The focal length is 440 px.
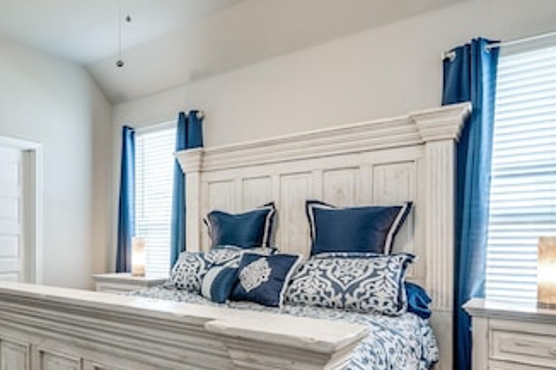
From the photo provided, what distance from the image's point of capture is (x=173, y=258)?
4022 mm

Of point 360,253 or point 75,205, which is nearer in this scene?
point 360,253

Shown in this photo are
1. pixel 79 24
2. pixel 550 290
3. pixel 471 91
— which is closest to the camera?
pixel 550 290

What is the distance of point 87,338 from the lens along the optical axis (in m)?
1.38

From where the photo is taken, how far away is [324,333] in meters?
0.97

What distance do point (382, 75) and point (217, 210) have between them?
1.58 meters

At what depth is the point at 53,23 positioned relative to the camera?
3.60 metres

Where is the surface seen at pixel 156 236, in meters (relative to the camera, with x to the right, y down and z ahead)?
(-1.28, 0.53, 4.35)

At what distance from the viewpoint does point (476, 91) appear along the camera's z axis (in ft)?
10.1

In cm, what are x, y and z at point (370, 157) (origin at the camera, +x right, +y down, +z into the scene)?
(59, -16, 325)

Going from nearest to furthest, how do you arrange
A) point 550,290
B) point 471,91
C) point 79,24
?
point 550,290
point 471,91
point 79,24

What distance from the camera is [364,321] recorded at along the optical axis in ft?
7.47

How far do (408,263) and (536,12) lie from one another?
1.64m

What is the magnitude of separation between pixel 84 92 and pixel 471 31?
345cm

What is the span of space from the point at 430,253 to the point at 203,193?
1845 millimetres

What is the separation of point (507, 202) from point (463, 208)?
249mm

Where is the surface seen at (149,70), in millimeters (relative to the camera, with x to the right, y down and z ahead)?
(-1297, -1109, 4299)

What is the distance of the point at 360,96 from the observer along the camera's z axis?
11.5 ft

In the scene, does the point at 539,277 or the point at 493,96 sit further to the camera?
the point at 493,96

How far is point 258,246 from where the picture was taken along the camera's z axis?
331cm

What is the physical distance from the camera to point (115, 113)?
4.81 meters

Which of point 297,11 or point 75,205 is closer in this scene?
point 297,11

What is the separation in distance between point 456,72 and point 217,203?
1893mm
